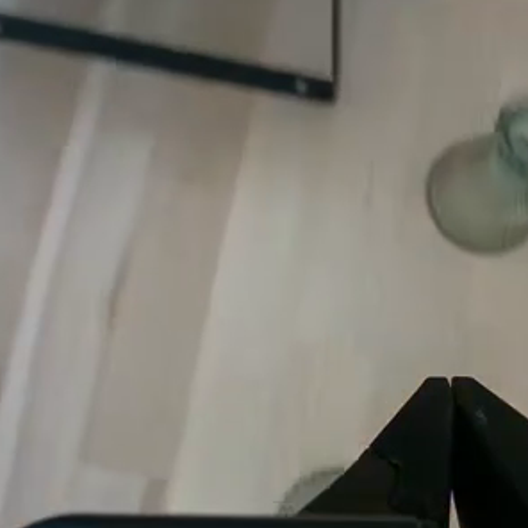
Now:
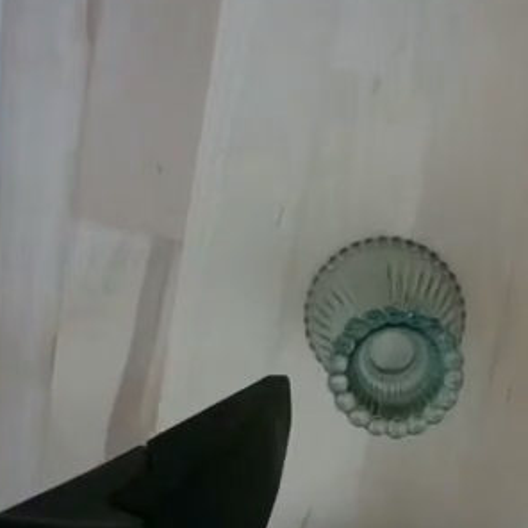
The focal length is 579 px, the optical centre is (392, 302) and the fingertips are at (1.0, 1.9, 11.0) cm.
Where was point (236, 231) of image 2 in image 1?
[216, 469]
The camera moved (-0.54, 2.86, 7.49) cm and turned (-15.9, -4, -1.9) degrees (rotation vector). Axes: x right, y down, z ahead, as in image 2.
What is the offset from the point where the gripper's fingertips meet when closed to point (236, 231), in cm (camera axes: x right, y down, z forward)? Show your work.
In image 1: (216, 469)
Lens distortion: small
Without the rotation = (216, 469) rotated by (15.9, 4, 1.9) degrees = (263, 298)
Shift in y = 298 − 231 = 67 px
Pixels from centre = 298 − 302 = -4 px
Depth = (focal length × move down − pixels from centre × move ahead) / shift = (579 × 2.86 − (-4) × 7.49) / 67 = (1655.94 − (-29.96)) / 67 = 1685.9 / 67 = 25.2 cm
Right of the camera = (x − centre x) × depth / focal length = (236 − 392) × 25.2 / 579 = -6.8 cm
Down from the camera = (y − centre y) × depth / focal length = (231 − 302) × 25.2 / 579 = -3.1 cm
Offset = (right, down, depth) − fingertips = (-6.8, -3.1, 25.2) − (1.0, 1.9, 11.0) = (-7.8, -5.0, 14.2) cm
Between the fingers? no
